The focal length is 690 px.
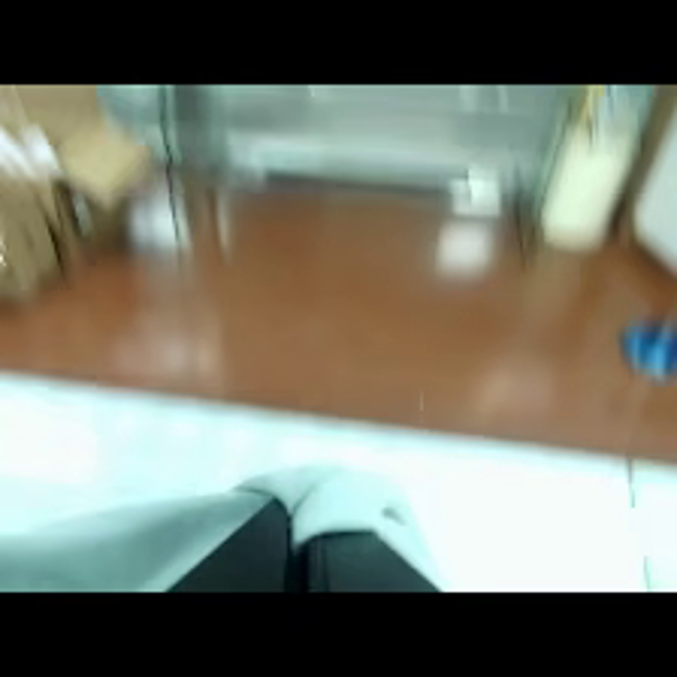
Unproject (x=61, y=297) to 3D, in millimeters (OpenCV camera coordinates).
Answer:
(-285, -97, 854)

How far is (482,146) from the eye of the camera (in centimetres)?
100.5

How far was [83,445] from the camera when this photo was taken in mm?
677

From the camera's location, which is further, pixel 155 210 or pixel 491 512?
pixel 155 210

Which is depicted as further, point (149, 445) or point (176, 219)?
point (176, 219)

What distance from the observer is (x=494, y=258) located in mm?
936

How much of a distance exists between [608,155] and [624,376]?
0.323 m

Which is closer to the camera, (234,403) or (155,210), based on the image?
(234,403)

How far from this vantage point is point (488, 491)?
0.627 m

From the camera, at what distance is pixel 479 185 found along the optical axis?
3.438ft

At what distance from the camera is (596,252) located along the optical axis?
3.128ft

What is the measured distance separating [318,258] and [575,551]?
0.507 m

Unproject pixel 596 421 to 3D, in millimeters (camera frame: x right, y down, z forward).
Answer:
(306, 45, 701)

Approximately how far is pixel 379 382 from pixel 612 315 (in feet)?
1.050

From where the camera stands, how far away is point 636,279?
903mm

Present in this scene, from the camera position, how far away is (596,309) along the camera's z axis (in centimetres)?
85.1

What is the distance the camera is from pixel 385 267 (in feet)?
2.999

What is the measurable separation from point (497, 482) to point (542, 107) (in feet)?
1.892

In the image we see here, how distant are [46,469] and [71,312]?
9.54 inches

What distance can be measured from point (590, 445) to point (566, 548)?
0.450ft

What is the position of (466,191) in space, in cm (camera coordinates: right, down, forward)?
(26.4, -28.2, 105.7)
